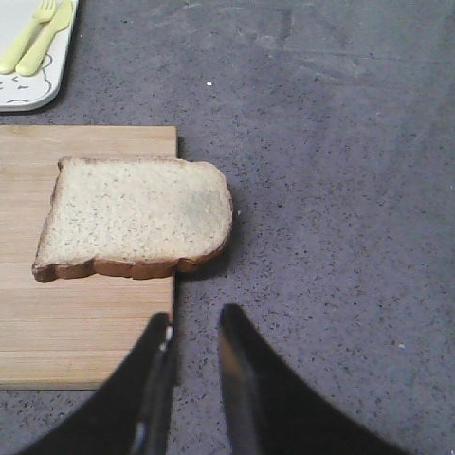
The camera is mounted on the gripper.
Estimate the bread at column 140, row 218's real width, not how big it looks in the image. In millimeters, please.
135 mm

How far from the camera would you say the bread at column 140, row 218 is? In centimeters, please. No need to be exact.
34 cm

